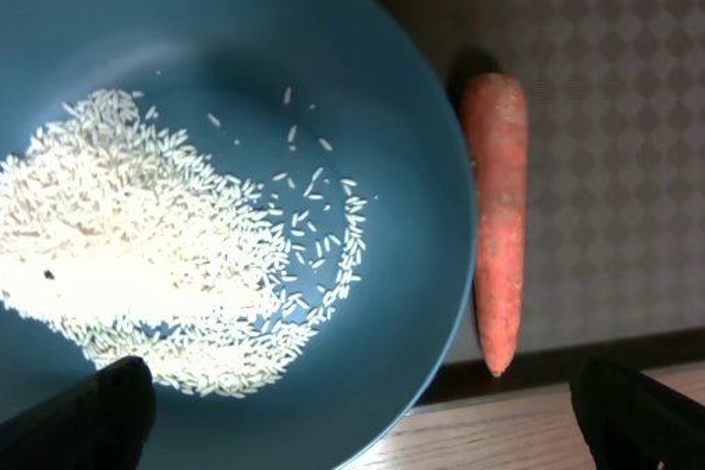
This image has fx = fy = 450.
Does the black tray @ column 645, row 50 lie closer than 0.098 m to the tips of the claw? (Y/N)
N

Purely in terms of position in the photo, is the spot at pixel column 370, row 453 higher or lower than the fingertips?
lower

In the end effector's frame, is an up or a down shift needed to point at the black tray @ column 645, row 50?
up

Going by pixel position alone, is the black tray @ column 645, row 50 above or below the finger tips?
above

